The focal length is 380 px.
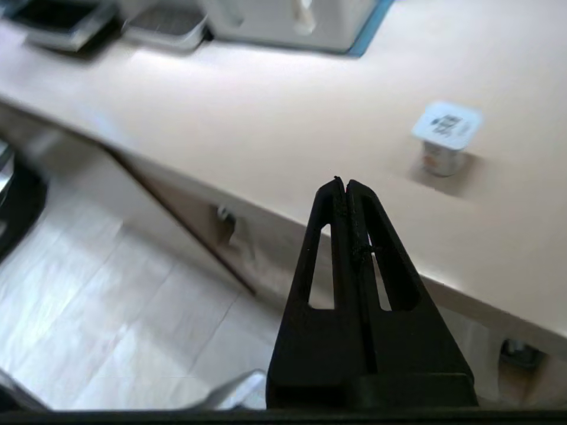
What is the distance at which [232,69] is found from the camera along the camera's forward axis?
675 mm

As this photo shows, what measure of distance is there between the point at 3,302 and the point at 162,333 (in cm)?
86.3

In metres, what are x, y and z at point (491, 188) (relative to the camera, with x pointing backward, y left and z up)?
(-0.419, -0.237, 0.027)

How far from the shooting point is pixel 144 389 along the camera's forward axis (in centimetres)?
137.6

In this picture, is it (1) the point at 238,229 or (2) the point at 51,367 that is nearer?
(1) the point at 238,229

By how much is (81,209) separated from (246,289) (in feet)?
3.51

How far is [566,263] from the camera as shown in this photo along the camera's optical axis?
1.165 feet

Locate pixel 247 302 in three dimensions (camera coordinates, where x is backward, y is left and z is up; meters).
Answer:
(-1.415, 0.129, -0.328)

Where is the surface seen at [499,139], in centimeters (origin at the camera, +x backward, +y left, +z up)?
(-45.0, -26.5, 9.0)

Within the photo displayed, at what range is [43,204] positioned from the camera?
79.26 inches

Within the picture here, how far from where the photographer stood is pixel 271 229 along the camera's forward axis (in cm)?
55.3

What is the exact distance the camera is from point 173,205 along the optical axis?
2.982 feet

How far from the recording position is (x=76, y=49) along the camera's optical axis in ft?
2.84

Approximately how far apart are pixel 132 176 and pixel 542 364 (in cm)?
84.6

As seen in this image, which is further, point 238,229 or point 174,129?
point 238,229

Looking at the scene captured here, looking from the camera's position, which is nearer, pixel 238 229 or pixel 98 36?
pixel 98 36

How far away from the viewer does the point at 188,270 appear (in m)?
1.56

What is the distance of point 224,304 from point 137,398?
42.6 cm

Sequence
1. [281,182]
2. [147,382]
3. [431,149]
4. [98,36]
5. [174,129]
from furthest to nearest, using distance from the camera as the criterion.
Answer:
[147,382] > [98,36] > [174,129] > [281,182] > [431,149]

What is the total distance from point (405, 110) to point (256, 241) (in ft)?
1.91

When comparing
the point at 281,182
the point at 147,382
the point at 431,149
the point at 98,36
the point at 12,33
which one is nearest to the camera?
the point at 431,149

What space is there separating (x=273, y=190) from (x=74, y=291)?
151.4 centimetres

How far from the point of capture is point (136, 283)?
5.293 ft
